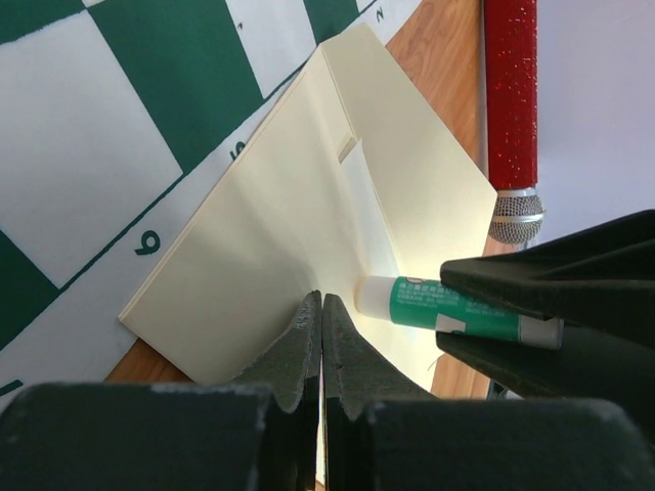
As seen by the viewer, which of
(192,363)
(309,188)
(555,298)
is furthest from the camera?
(309,188)

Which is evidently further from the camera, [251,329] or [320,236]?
[320,236]

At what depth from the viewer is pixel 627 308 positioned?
0.11 meters

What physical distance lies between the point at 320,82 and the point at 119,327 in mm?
103

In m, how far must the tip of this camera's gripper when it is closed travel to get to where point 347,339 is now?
0.05

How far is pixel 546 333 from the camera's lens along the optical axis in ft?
0.48

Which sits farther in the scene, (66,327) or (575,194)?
(575,194)

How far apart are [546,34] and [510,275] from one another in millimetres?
601

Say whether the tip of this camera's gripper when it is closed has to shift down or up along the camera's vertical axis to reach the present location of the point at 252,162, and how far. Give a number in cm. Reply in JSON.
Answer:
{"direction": "up", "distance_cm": 4.2}

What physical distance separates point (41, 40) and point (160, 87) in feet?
0.08

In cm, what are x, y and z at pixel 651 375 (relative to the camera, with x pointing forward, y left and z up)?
(13.3, -9.9, -4.0)

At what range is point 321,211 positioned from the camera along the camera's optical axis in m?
0.16

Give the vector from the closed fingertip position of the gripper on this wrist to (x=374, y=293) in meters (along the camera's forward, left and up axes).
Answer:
(0.030, -0.021, 0.000)

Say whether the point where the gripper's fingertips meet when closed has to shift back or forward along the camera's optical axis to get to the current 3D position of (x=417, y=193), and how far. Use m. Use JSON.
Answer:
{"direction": "forward", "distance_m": 0.056}

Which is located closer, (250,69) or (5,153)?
(5,153)

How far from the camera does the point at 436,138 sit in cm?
19.1

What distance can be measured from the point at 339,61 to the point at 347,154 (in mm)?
33

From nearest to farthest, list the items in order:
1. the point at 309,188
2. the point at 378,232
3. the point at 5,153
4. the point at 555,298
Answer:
the point at 5,153 → the point at 555,298 → the point at 309,188 → the point at 378,232

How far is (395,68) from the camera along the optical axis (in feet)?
0.55

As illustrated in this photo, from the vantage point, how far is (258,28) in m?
0.12

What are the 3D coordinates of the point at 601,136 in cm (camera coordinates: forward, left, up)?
(67.5, -41.9, 16.7)

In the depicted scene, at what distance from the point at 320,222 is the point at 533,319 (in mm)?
79

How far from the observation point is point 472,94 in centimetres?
34.0

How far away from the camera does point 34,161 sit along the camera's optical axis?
0.07 meters

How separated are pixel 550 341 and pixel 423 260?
8.9cm

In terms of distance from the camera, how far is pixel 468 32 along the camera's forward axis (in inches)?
12.63

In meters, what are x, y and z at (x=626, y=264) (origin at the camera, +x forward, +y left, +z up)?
(0.134, -0.091, -0.006)
